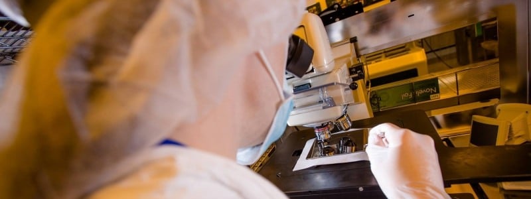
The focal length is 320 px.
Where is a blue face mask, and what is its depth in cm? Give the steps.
Location: (276, 123)
Opposite edges: (255, 162), (284, 83)
Apparent size = √((284 − 255)² + (162 − 83)²) = 84 px
True size ≈ 12.9 cm
Distance = focal length × true size / apparent size = 320 × 12.9 / 84 = 49.1 cm
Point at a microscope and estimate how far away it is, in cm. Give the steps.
Location: (326, 88)
Opposite edges: (308, 12), (339, 153)
Apparent size = √((339 − 308)² + (153 − 12)²) = 144 px
True size ≈ 34.7 cm
Distance = focal length × true size / apparent size = 320 × 34.7 / 144 = 77.1 cm
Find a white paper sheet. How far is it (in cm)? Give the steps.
Location: (326, 159)
Opposite edges: (297, 160), (367, 156)
Apparent size = √((367 − 297)² + (160 − 156)²) = 70 px
True size ≈ 18.3 cm
Distance = focal length × true size / apparent size = 320 × 18.3 / 70 = 83.7 cm
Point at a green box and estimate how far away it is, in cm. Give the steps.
Location: (392, 97)
Opposite edges: (371, 102), (413, 91)
Apparent size = √((413 − 371)² + (102 − 91)²) = 43 px
True size ≈ 17.5 cm
Distance = focal length × true size / apparent size = 320 × 17.5 / 43 = 130.2 cm
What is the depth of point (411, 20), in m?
1.057
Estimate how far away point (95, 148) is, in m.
0.307
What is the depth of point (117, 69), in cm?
30.9
